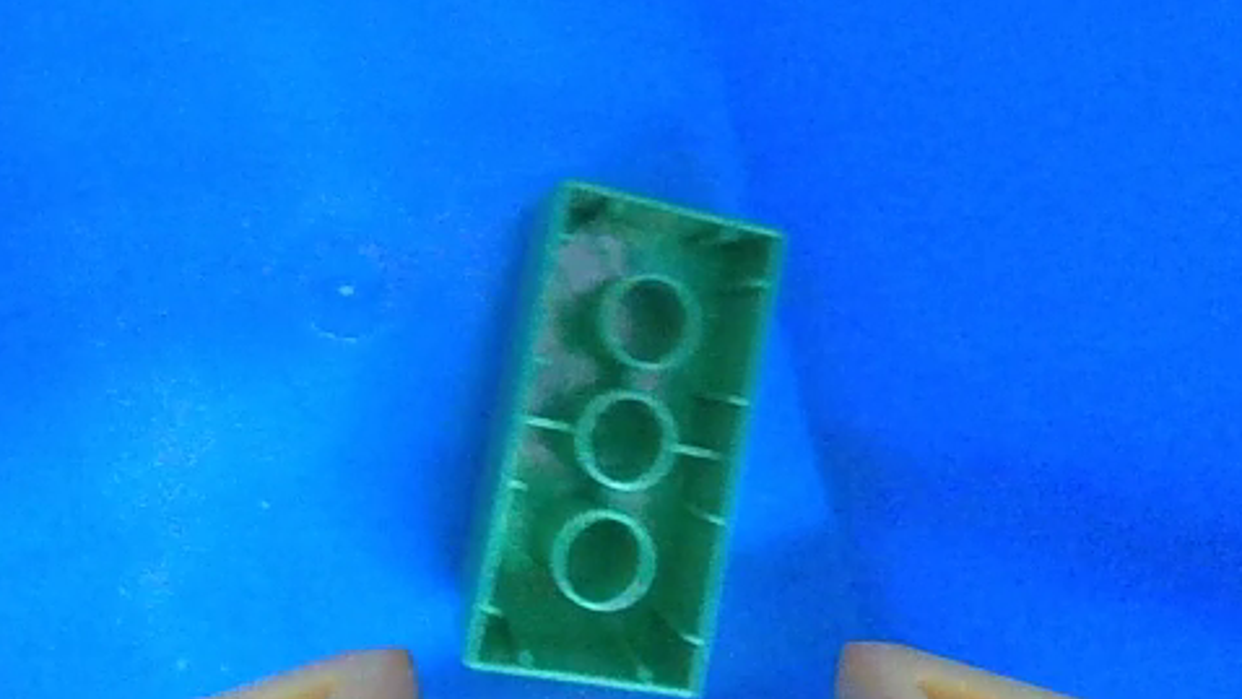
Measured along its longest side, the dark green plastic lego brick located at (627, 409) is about 6.3 centimetres.
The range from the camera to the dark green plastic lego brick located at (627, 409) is 14.0 centimetres.
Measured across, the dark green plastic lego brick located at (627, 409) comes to 3.3 centimetres.
